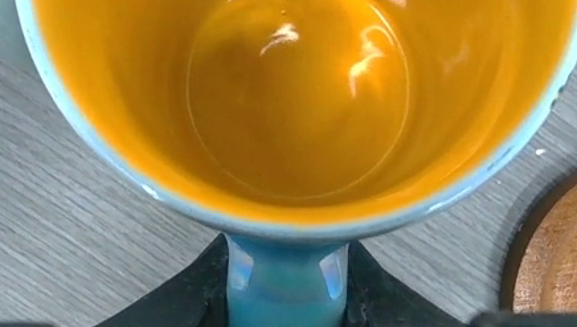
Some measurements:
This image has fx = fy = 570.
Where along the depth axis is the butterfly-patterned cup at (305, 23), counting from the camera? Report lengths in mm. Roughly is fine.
Around 156 mm.
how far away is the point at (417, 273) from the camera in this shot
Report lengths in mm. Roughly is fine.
Around 206 mm.
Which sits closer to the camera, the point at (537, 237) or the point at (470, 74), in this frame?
The point at (470, 74).
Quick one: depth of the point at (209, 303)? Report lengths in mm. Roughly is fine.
Around 92 mm.
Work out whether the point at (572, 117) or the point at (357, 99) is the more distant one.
The point at (572, 117).
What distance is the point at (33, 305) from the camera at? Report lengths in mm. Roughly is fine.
Around 207 mm.
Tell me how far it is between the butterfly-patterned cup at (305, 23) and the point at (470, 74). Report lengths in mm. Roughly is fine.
Around 54 mm.
